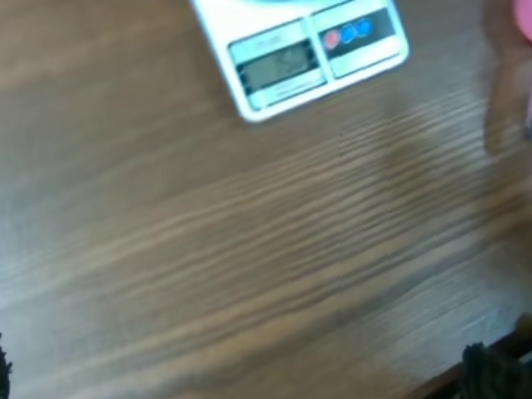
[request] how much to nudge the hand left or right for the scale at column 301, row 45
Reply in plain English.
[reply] Compared with the fingertips, the scale at column 301, row 45 sits off to the side by 4.3 cm to the right.
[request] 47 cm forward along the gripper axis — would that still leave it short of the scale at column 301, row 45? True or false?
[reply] False
